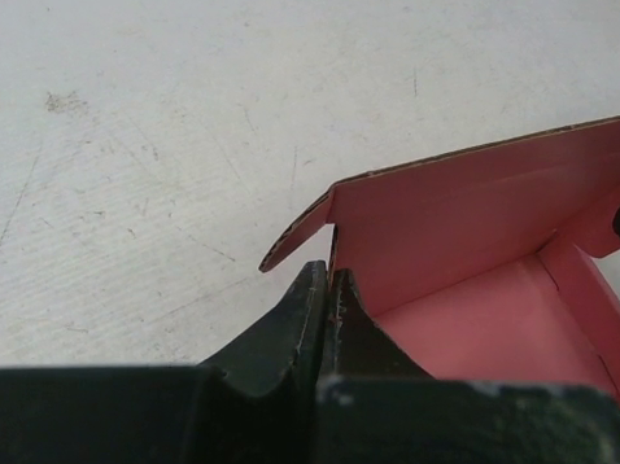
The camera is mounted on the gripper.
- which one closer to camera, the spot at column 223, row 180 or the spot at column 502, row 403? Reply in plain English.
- In the comparison between the spot at column 223, row 180 and the spot at column 502, row 403, the closer to the camera is the spot at column 502, row 403.
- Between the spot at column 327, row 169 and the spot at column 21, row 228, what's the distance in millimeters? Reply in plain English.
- The Euclidean distance from the spot at column 327, row 169 to the spot at column 21, row 228 measures 141mm.
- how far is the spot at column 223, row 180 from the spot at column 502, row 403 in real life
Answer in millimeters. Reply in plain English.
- Going straight from the spot at column 502, row 403 to the spot at column 223, row 180 covers 227mm.
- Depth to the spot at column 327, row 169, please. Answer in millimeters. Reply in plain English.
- The spot at column 327, row 169 appears at a camera distance of 256mm.
